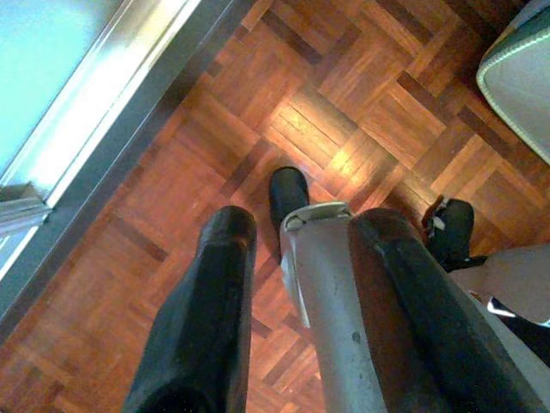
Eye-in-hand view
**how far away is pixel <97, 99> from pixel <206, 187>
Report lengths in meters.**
About 0.219 m.

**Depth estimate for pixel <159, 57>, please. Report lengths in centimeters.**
Its depth is about 48.6 cm.

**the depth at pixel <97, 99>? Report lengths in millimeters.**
Around 479 mm.

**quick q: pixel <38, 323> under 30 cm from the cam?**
No.

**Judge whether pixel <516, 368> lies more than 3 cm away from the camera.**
Yes.

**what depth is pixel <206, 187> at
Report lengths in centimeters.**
Its depth is about 62.1 cm.

